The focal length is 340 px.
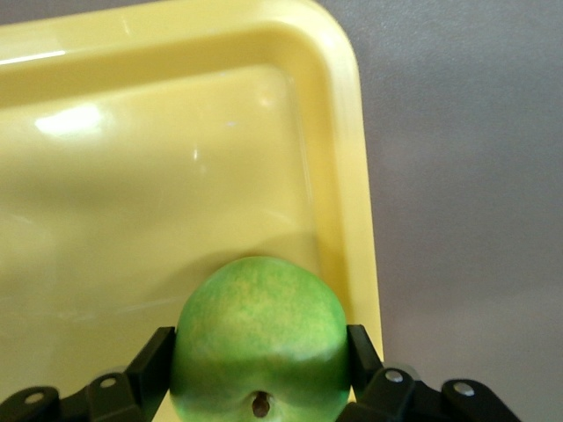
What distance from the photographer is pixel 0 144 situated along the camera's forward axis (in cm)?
15.6

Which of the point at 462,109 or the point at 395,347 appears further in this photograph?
the point at 395,347

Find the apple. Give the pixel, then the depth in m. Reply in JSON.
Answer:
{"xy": [259, 334], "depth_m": 0.126}

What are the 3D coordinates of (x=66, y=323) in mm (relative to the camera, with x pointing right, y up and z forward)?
(-120, -61, 187)

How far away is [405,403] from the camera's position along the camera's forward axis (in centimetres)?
9.6

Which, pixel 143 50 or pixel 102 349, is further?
pixel 102 349

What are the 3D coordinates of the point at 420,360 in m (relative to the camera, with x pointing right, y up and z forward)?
(0.091, -0.098, 0.225)

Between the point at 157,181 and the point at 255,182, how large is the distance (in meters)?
0.049

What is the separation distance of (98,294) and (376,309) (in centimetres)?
14.8

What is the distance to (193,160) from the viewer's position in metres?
0.168

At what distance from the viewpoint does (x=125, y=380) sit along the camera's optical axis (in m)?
0.110

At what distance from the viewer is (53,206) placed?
167 millimetres

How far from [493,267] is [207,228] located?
0.175 meters

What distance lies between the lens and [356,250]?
0.530ft

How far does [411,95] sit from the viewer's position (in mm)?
173

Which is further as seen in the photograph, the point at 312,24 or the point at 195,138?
the point at 195,138

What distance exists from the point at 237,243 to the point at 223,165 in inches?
1.68

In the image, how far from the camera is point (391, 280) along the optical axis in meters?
0.204
